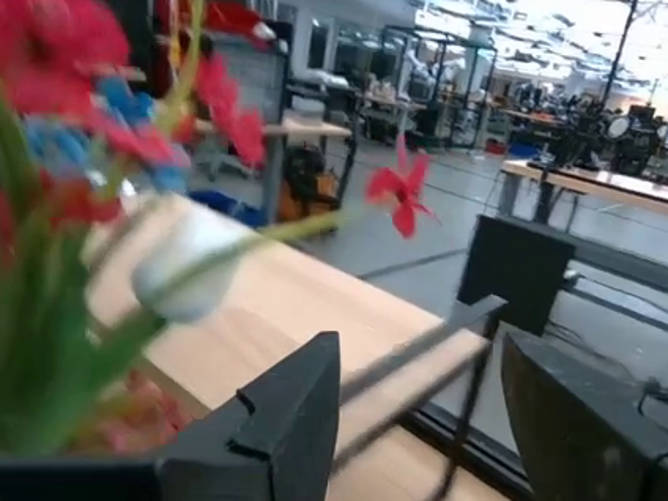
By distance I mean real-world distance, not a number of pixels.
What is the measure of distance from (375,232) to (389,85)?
2178mm

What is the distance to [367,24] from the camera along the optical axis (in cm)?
508.2

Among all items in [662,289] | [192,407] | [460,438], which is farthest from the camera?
[662,289]

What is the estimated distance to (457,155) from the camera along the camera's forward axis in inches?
207.23

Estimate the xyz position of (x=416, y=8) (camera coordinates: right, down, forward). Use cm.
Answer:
(82.3, -237.8, 501.1)

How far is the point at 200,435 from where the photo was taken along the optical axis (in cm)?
6.3

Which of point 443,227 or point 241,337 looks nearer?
point 241,337

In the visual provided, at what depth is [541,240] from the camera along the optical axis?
2459 millimetres

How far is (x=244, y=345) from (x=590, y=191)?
2358mm

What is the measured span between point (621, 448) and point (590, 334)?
2959mm

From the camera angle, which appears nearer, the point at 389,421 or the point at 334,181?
the point at 389,421

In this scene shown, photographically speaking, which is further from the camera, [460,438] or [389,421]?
[460,438]

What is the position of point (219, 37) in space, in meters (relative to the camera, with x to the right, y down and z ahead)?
(-0.510, -0.963, 2.360)

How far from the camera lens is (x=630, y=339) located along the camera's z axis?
2667 mm

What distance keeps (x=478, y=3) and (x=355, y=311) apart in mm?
5277

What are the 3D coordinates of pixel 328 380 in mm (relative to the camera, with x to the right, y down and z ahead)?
(-1, 22, 88)

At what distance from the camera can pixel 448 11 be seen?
16.274 ft

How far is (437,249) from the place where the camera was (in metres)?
3.535

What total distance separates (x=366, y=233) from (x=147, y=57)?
6.698ft

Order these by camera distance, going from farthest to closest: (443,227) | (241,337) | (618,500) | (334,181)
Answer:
(443,227), (334,181), (241,337), (618,500)

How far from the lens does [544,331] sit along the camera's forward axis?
260.7cm

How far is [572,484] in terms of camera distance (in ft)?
0.238

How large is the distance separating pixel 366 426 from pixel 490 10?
5.386m
